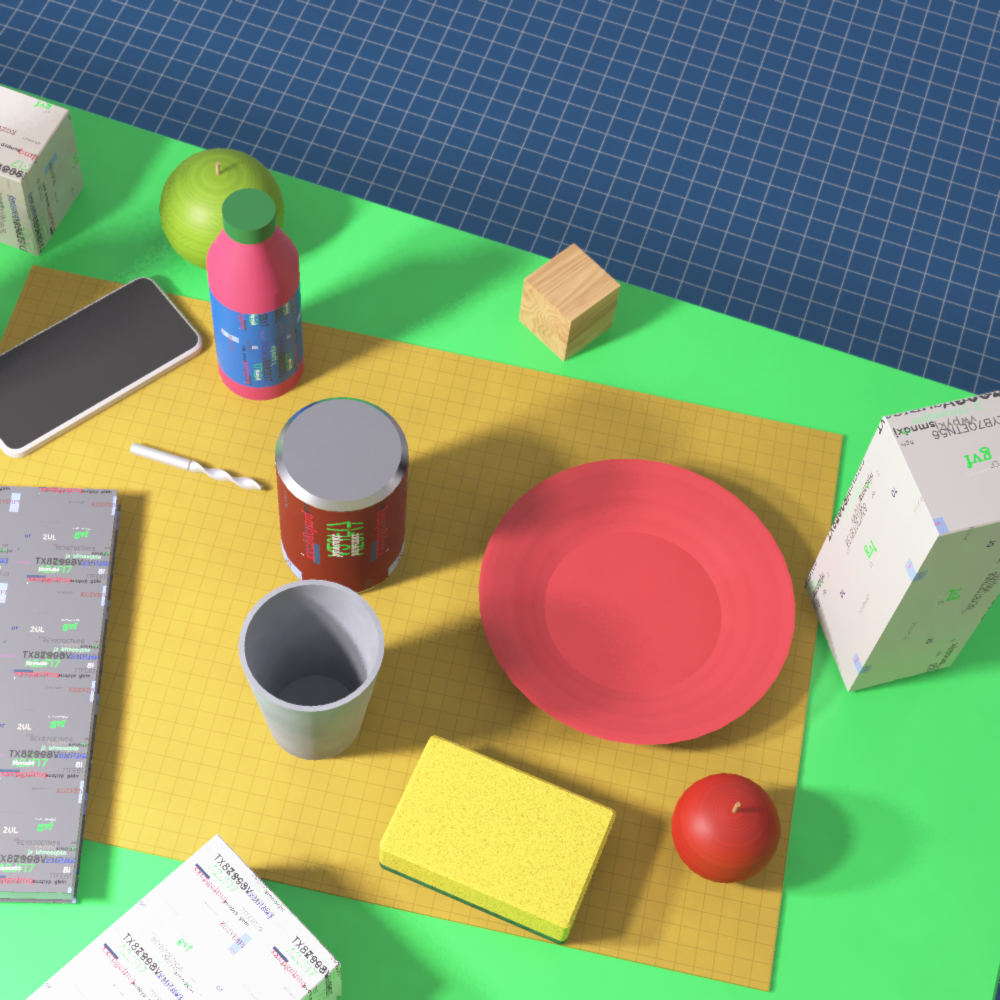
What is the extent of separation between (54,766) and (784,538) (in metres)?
0.455

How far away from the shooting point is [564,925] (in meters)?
0.983

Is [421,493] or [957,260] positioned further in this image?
[957,260]

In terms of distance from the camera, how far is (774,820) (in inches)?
39.63

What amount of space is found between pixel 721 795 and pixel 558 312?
33.3 centimetres

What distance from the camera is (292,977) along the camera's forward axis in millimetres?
933

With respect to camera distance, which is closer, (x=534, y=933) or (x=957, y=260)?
(x=534, y=933)

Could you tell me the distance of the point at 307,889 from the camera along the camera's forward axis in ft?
3.344

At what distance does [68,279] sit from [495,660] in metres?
0.382

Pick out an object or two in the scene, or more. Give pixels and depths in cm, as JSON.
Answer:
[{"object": "bottle", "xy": [255, 299], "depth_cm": 107.4}, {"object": "plate", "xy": [636, 601], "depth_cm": 111.2}]

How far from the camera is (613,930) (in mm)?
1017

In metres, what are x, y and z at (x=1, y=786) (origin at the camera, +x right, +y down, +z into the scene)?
(-0.272, 0.156, 1.014)

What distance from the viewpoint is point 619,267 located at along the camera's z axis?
2.014 meters

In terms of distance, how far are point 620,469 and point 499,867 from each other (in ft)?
0.880

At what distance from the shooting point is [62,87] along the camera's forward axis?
2.084 meters

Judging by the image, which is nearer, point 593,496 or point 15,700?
point 15,700

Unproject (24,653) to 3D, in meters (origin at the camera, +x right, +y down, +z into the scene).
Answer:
(-0.270, 0.087, 1.053)

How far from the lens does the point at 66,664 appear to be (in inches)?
41.40
